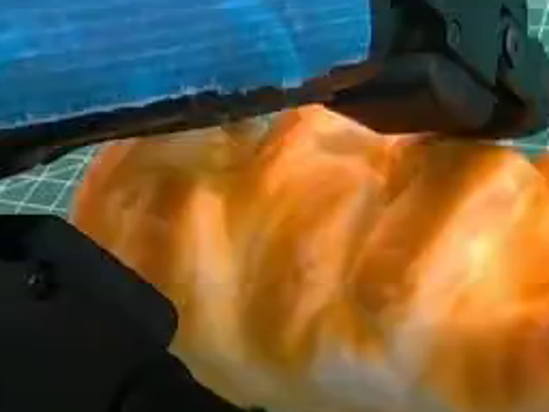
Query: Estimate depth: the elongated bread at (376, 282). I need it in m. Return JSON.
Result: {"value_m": 0.136}
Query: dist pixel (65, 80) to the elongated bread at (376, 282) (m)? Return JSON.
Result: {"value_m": 0.082}
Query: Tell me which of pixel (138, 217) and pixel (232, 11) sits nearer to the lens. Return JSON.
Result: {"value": "pixel (232, 11)"}
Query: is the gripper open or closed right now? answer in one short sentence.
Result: the gripper looks open, with its two jaws apart.
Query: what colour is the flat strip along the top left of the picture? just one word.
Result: blue
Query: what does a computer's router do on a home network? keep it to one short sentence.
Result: a router passes data between the devices at home and the internet.
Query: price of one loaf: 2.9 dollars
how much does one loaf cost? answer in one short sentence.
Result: one loaf costs 2.9 dollars.
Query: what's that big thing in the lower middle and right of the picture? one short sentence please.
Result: it looks like a piece of bread with a golden-brown, ridged crust.
